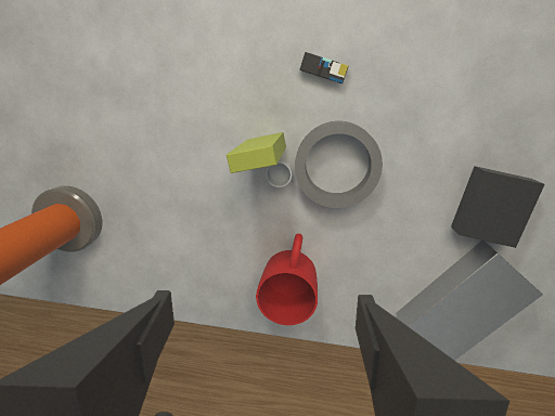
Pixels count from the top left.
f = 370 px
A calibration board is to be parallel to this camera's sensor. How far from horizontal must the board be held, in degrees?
19
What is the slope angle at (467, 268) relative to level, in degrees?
90
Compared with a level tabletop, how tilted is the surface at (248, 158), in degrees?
0
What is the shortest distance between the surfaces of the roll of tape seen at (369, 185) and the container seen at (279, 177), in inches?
0.2
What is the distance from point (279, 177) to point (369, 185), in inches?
4.3
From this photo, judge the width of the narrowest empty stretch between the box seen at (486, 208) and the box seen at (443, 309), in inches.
0.3
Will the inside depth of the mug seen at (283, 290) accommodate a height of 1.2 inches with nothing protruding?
yes
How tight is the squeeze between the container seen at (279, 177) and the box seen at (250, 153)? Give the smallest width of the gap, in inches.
0.5
